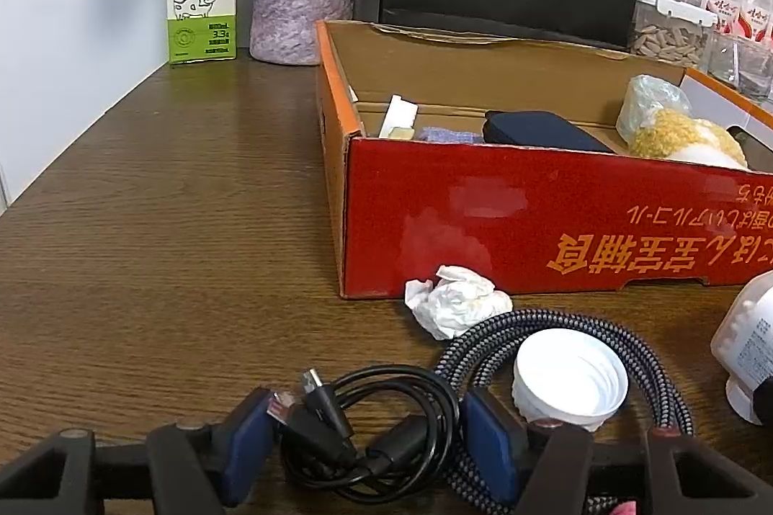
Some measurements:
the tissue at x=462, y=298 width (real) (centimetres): 3
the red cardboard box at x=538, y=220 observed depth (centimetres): 20
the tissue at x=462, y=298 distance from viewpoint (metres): 0.19
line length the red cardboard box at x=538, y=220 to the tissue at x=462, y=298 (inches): 2
